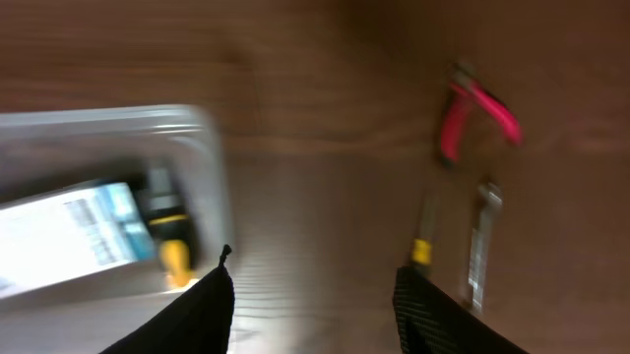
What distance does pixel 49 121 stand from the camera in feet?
0.93

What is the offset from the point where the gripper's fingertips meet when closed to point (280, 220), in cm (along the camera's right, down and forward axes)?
(-3.2, 1.0, 22.5)

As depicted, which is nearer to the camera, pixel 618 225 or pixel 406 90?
pixel 406 90

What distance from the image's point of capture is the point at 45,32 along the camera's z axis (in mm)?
276

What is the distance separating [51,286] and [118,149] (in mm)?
147

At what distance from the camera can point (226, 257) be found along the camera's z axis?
317 mm

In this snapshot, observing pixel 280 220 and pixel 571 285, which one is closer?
pixel 280 220

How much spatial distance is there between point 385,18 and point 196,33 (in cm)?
17.9

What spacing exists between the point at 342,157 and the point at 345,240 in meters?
0.09

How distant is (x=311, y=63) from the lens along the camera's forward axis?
305 millimetres

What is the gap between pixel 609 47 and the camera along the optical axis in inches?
13.31

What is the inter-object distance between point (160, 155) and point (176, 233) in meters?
0.07

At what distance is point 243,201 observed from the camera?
0.31 metres

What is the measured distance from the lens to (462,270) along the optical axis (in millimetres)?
349

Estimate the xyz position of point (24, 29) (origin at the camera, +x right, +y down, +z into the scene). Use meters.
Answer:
(-0.249, -0.127, 0.274)

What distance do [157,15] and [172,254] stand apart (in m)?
0.21

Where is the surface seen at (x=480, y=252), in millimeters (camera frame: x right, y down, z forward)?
(185, 84, 349)

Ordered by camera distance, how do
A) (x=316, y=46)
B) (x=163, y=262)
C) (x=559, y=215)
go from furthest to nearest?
(x=559, y=215) > (x=316, y=46) > (x=163, y=262)

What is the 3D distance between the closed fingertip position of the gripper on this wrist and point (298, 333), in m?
0.28

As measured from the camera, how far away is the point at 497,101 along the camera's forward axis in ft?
1.08

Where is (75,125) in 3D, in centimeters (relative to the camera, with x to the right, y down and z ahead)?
(-21.5, -4.6, 28.7)

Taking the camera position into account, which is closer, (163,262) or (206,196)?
(163,262)

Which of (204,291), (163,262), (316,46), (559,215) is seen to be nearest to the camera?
(204,291)

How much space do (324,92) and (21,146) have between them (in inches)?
10.99

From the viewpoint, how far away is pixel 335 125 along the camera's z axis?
315mm

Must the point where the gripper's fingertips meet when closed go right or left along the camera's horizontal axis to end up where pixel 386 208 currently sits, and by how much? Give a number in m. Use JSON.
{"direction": "right", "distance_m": 0.077}

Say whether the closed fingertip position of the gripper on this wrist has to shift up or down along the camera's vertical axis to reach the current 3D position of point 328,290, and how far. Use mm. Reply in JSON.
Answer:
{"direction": "down", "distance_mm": 85}
